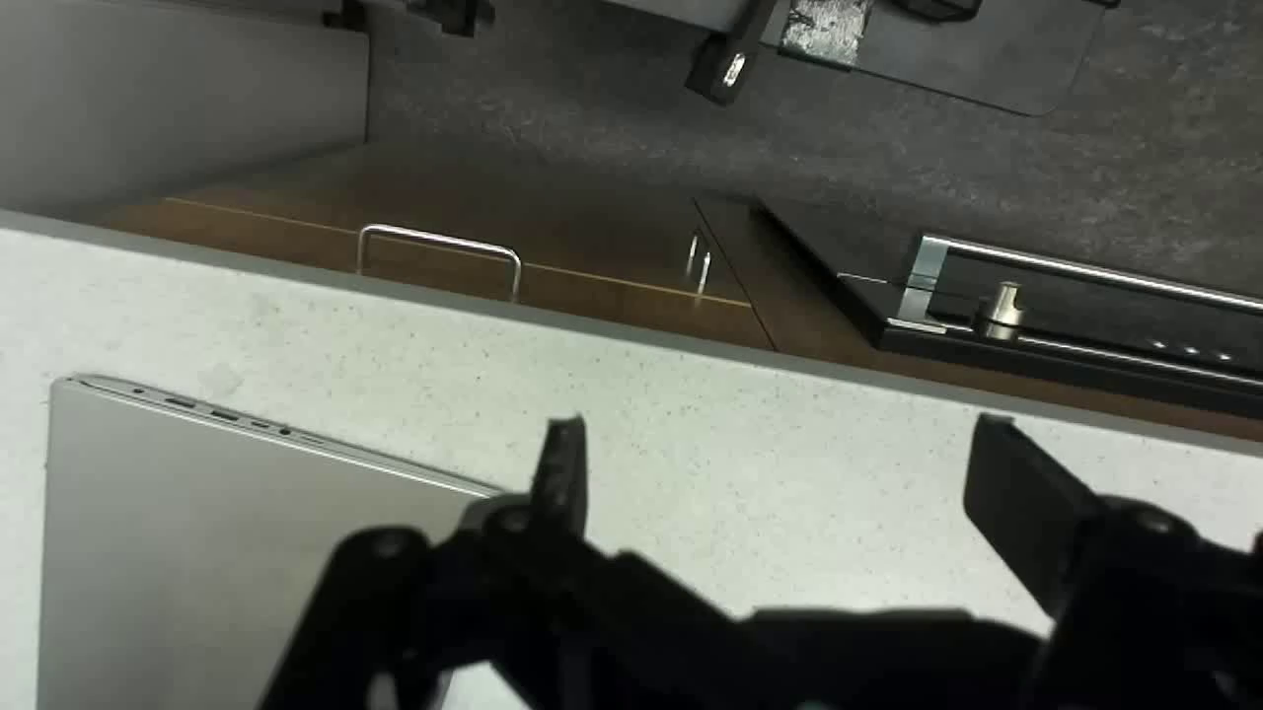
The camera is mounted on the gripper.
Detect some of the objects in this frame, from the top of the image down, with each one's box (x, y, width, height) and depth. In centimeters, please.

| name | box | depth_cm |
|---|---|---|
| gray panel | [0, 0, 368, 215] | 71.6 |
| brown wooden cabinet | [94, 147, 677, 202] | 74.7 |
| silver laptop | [38, 377, 461, 333] | 41.1 |

